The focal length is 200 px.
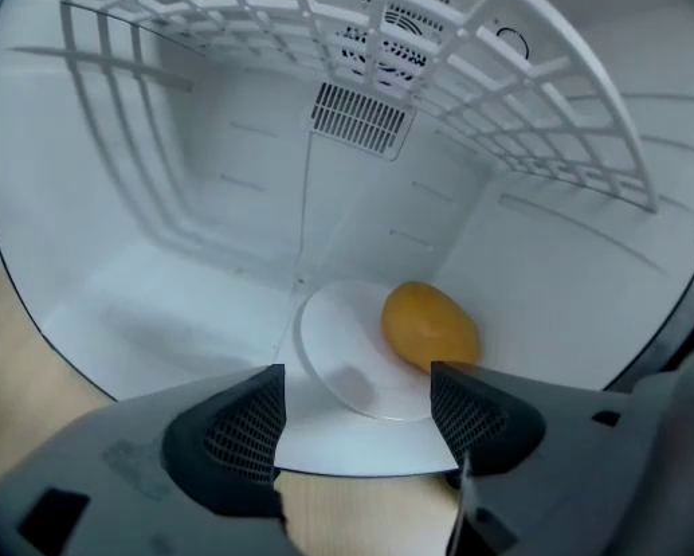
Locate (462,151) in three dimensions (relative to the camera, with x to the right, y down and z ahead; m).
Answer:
(0.115, -0.127, 0.163)

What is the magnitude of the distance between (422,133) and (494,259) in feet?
0.449

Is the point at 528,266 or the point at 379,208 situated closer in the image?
the point at 528,266

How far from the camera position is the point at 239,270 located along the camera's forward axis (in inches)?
7.28

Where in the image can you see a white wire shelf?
[328, 4]

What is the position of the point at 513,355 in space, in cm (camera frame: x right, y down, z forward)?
(11.9, 5.8, 11.6)

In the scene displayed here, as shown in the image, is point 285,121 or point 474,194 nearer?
point 285,121

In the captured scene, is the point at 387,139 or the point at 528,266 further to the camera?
the point at 387,139

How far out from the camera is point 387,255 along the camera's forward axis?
223 mm

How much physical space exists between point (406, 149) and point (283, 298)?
0.593 ft

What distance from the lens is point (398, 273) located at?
0.233m

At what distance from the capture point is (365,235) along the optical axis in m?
0.211

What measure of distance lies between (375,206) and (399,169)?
1.70 inches

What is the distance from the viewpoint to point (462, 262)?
19.7 cm

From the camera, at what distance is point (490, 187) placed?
6.99 inches

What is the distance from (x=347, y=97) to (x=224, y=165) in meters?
0.136

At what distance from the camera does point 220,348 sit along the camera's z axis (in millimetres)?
122

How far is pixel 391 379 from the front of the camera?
0.148 m

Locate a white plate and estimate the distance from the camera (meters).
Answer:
(348,355), 0.155 meters
